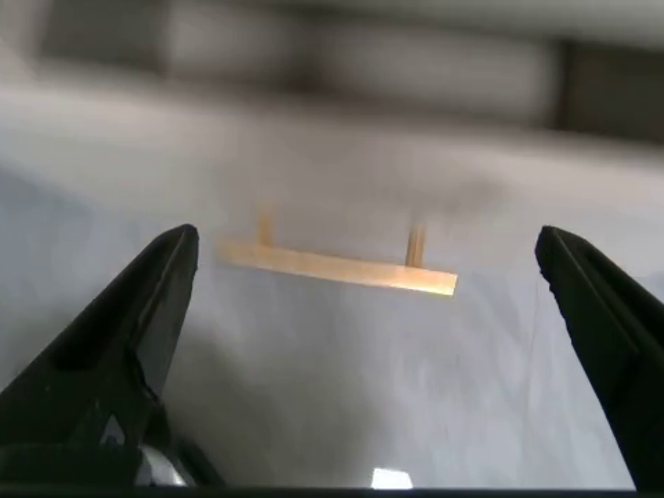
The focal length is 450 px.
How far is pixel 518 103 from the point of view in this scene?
0.33 metres

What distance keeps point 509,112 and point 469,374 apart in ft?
1.40

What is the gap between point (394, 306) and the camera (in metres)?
0.67

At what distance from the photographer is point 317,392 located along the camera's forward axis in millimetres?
660

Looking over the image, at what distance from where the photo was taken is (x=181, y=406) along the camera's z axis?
2.205 ft

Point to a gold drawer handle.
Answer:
(339, 266)

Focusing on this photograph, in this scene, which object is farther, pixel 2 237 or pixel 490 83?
pixel 2 237

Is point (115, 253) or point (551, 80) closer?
point (551, 80)

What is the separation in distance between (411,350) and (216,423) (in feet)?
1.01

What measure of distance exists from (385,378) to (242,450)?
9.33 inches

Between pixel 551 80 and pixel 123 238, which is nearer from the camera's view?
pixel 551 80

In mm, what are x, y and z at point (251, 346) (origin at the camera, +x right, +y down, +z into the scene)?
(-119, 144, 668)

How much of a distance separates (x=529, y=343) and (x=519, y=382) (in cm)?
5.7

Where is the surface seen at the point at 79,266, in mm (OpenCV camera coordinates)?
(-388, 27, 696)

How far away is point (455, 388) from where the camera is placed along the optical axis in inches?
25.36

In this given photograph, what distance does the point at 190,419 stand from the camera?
67.2 centimetres

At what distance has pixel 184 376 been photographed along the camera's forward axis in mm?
674

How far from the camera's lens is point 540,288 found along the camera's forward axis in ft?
2.15
